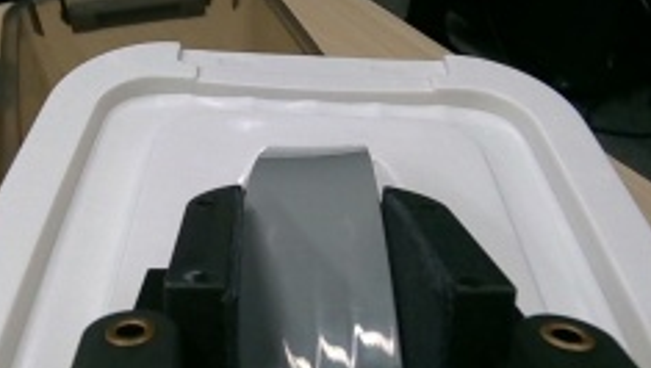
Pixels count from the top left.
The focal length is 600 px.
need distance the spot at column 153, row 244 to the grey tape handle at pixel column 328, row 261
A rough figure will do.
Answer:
~8cm
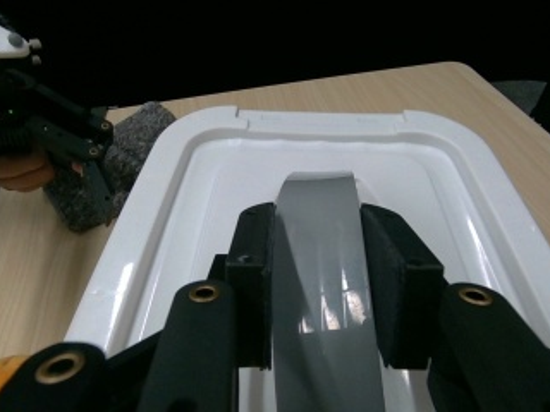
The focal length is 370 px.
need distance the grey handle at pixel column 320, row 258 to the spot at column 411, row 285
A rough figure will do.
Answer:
~2cm
